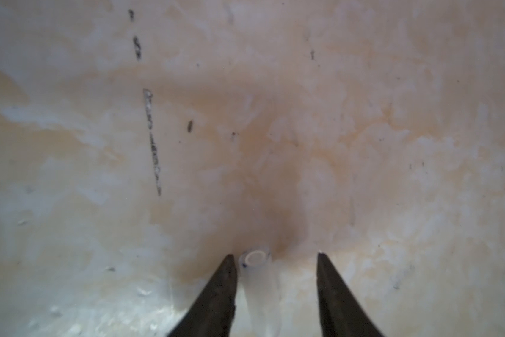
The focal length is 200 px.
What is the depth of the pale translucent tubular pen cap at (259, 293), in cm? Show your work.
True size ≈ 1.7 cm
Edges: (246, 297), (278, 289)
Apparent size = √((278 − 246)² + (297 − 289)²) = 33 px
Depth = focal length × true size / apparent size = 200 × 1.7 / 33 = 10.3 cm
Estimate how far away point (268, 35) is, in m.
0.097
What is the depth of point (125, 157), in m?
0.083
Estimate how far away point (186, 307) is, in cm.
9.4
